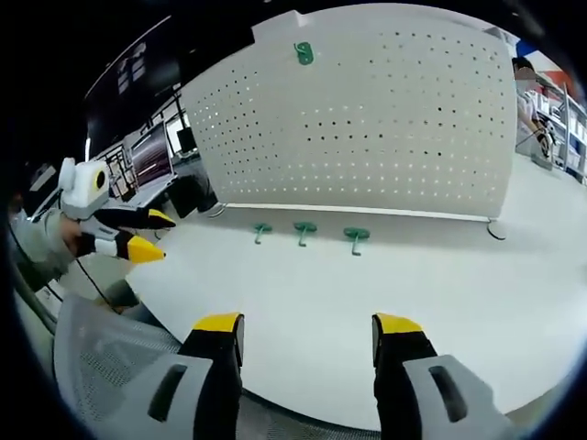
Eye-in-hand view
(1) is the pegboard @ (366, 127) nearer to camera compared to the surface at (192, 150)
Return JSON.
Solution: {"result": true}
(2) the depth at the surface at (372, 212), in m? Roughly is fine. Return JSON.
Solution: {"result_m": 0.37}
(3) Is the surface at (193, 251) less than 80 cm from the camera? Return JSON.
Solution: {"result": true}
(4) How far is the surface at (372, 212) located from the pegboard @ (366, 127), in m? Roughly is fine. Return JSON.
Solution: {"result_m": 0.17}
